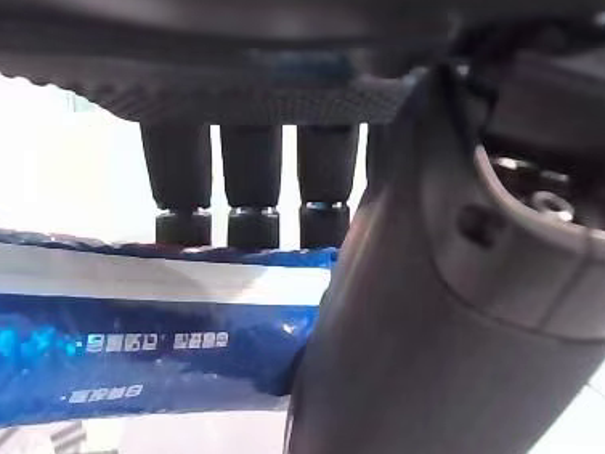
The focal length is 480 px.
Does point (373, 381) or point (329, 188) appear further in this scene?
point (329, 188)

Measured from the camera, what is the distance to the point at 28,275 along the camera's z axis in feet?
0.278

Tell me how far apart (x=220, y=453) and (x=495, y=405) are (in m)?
0.689

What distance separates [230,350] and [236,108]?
5.3 centimetres

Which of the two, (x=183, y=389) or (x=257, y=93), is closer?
(x=257, y=93)

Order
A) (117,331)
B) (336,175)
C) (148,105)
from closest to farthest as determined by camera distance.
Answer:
(148,105), (117,331), (336,175)

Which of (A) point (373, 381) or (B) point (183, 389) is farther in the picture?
(B) point (183, 389)

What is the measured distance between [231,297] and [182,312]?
0.036 feet

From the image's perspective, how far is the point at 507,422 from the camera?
6.5cm

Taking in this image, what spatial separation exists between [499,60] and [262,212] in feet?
0.310

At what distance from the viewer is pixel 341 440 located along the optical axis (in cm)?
7.8

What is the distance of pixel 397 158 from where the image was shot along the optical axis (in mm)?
61

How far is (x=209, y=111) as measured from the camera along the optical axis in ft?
0.235

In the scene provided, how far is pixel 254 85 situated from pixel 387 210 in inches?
0.90

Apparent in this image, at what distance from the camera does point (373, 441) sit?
75 millimetres

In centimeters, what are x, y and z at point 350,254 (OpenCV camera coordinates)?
(0.7, 0.4, 7.1)

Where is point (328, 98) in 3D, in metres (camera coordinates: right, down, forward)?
(0.004, -0.017, 0.067)

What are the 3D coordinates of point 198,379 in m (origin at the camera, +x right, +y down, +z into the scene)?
(-0.021, 0.032, 0.099)

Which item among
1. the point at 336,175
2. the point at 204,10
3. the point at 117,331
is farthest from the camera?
the point at 336,175

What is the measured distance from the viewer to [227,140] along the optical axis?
12.6cm

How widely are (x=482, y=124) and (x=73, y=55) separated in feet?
0.147

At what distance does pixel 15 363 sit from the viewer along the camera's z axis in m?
0.082

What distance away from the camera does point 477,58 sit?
0.174 feet
